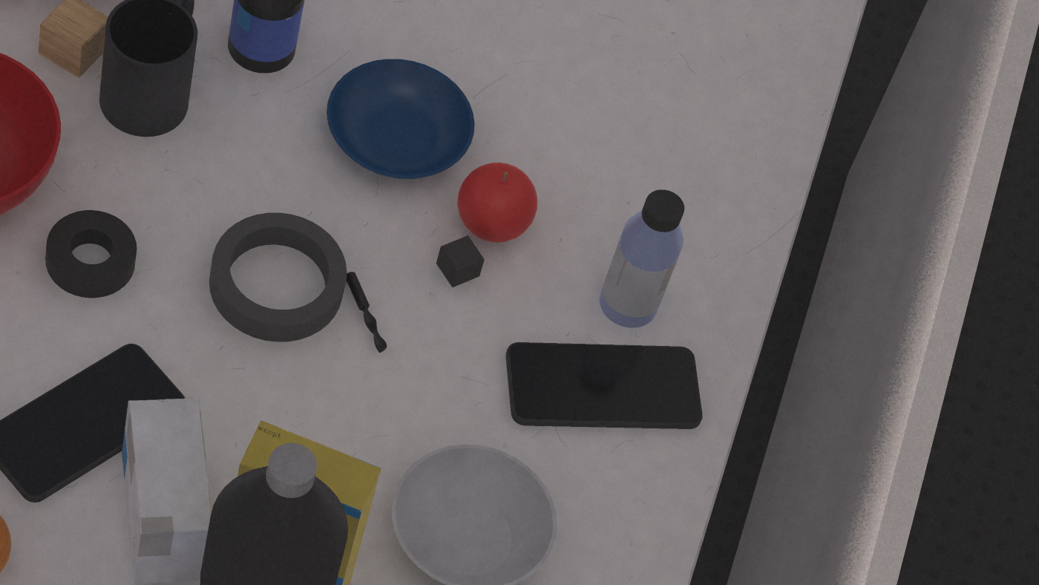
Seen from the camera, the phone seen at (602,385) lies at a depth of 7 ft.
Seen from the camera, pixel (672,491) lies at a depth of 7 ft.
Seen from the camera, pixel (190,289) lies at a depth of 7 ft.
